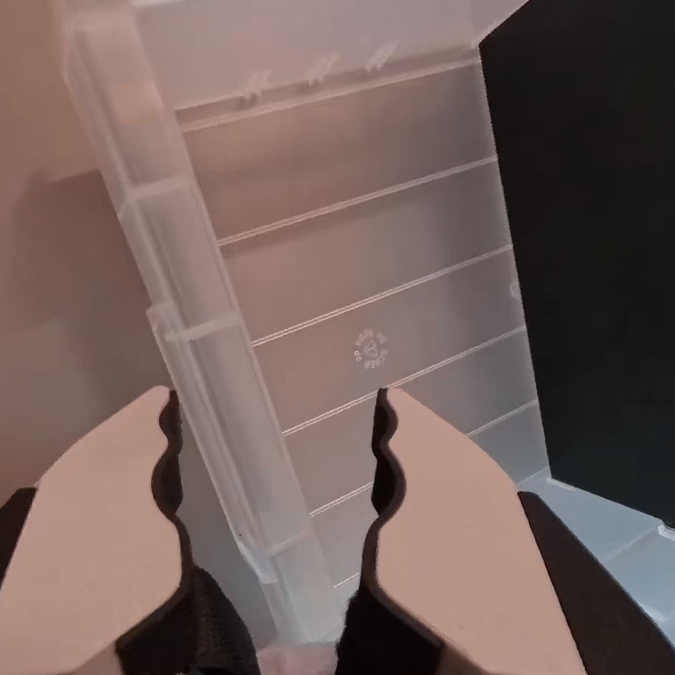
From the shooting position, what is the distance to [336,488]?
0.626 feet

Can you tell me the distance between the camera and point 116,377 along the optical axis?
15.3 cm

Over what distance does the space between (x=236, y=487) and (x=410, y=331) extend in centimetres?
10.5

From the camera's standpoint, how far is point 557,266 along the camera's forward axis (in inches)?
8.25

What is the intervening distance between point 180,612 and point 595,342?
18.7 centimetres

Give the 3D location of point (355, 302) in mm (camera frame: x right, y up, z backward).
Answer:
(5, 11, -194)

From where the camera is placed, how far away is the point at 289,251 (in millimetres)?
181

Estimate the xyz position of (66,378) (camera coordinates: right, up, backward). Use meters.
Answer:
(-0.084, -0.013, -0.145)

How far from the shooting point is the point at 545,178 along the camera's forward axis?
0.672ft

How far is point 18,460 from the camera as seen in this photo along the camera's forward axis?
0.452ft

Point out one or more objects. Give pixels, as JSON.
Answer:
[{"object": "clear bin", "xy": [200, 320]}]

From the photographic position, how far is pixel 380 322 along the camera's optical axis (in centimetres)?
19.9

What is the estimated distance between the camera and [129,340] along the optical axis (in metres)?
0.154
